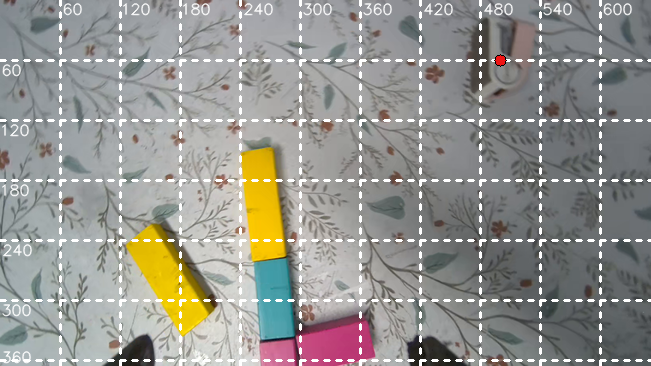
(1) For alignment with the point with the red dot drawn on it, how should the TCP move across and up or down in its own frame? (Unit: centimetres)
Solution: Right: 17.3 centimetres, up: 8.6 centimetres.
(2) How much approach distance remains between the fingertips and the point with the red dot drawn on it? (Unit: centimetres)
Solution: 18.6 centimetres.
